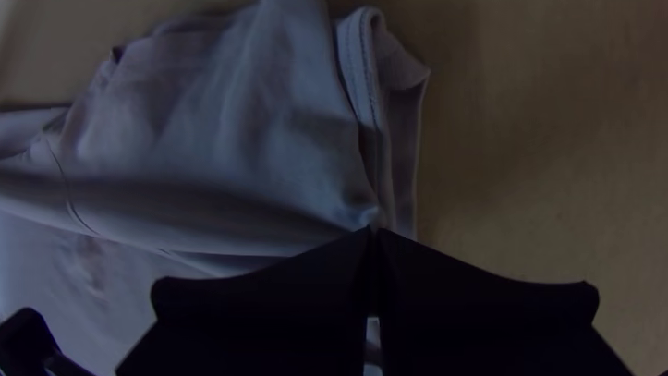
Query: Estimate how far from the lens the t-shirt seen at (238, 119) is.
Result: About 12.7 centimeters.
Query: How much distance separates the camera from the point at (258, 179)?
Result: About 13.0 centimeters.
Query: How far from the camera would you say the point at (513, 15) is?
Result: About 13.0 centimeters.
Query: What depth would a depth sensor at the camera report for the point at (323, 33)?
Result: About 11.5 centimeters.
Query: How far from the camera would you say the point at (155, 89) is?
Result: About 13.7 centimeters.
